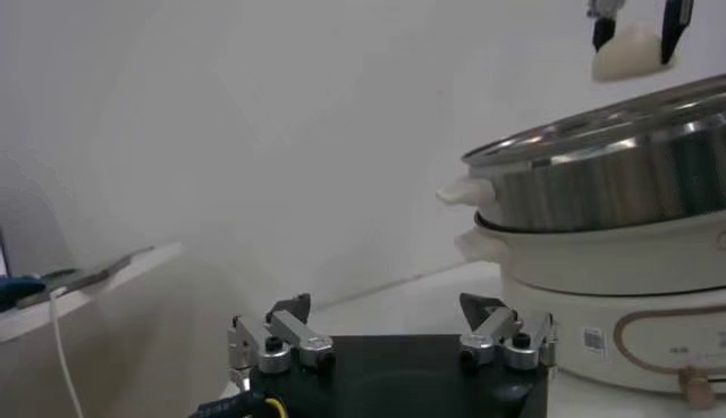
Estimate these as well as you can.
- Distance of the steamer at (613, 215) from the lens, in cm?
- 26.5 centimeters from the camera.
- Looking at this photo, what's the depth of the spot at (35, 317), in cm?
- Maybe 34.1 centimeters.
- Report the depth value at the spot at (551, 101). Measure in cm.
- I'd estimate 67.3 centimeters.
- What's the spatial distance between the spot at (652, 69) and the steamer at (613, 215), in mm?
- Approximately 238 millimeters.
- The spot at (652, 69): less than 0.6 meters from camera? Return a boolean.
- true
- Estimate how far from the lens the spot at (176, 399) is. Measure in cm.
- 77.7 centimeters or so.
